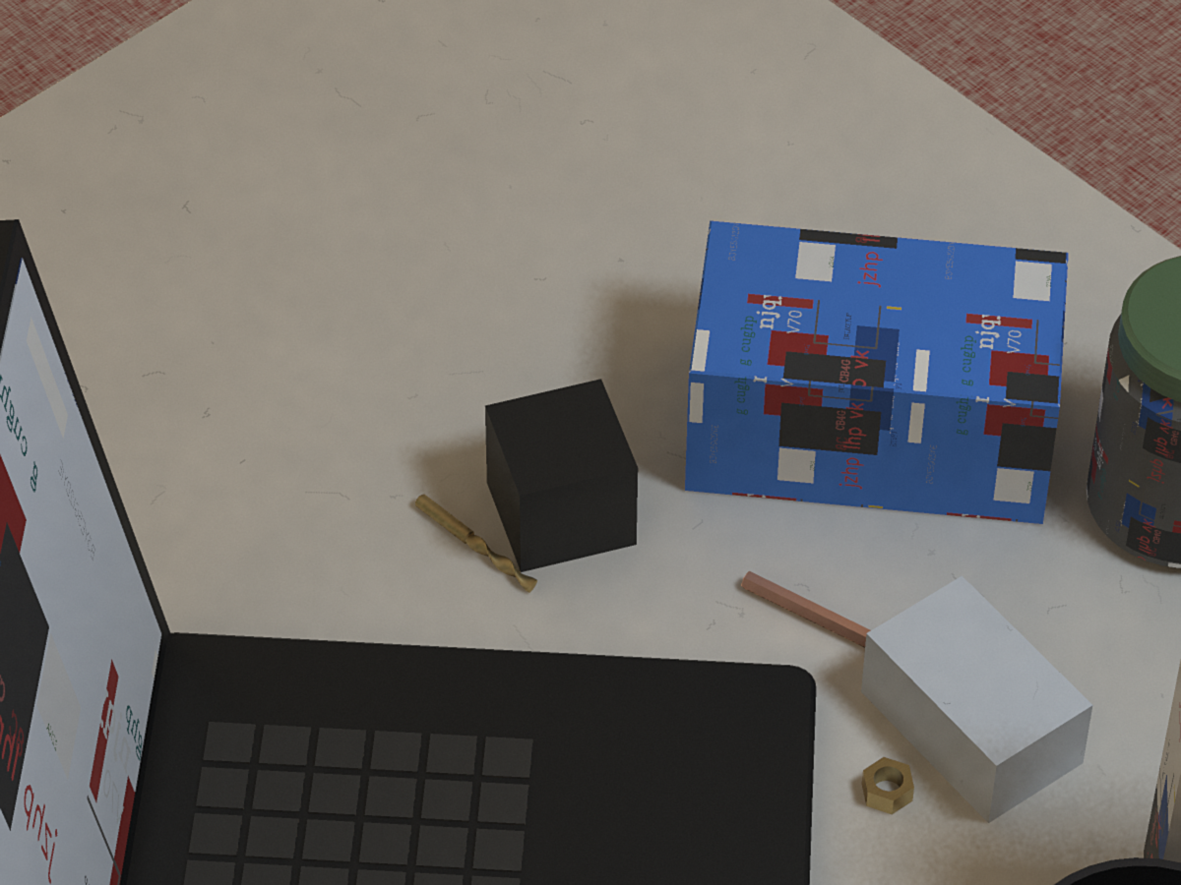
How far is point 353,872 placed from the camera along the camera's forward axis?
1326 mm

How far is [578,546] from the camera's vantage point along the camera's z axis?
55.97 inches

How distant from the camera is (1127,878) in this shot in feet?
4.077

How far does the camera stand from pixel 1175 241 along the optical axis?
2.379m

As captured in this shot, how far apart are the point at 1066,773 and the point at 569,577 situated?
19.1cm

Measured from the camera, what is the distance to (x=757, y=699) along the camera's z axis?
1.372 m

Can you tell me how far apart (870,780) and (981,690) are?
0.160ft

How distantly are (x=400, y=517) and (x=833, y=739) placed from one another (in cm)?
18.1

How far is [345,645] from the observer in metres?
1.387

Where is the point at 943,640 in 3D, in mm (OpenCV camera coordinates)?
(120, 68, 1362)

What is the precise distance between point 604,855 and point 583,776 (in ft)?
0.109

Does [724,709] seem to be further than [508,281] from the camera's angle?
No

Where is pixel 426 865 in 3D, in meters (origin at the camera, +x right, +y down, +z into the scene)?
(-0.054, 0.141, 1.327)

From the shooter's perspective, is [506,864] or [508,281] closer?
[506,864]

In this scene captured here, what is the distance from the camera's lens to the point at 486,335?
1496 millimetres

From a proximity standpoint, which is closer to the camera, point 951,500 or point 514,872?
point 514,872

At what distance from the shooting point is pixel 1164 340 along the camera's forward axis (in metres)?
1.357
